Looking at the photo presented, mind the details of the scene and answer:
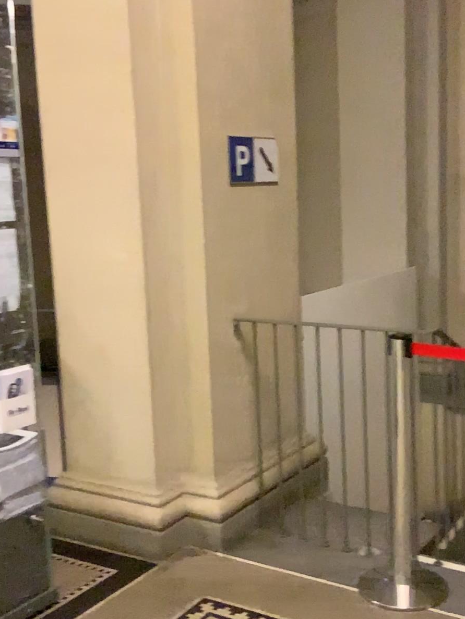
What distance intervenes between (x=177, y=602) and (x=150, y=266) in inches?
53.4

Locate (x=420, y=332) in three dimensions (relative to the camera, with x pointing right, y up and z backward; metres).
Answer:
(0.76, -0.10, -3.33)

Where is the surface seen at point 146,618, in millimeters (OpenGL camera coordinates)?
(-316, -1141, -3110)

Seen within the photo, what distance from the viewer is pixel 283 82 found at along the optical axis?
409 cm

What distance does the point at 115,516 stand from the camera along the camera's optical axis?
12.4 ft

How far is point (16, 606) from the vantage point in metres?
3.19

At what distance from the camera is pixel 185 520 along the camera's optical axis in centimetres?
375

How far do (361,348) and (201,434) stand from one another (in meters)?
0.85

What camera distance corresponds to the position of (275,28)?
13.2ft

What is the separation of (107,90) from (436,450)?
6.78ft

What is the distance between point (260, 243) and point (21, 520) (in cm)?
166

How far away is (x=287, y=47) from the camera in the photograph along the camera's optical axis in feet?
13.5

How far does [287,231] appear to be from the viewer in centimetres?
419

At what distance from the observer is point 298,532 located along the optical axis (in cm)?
379

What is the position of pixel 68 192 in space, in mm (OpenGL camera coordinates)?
(-722, 518, -3703)

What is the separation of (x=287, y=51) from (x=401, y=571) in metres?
2.52

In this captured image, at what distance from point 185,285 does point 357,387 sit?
33.5 inches

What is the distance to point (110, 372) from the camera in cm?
371
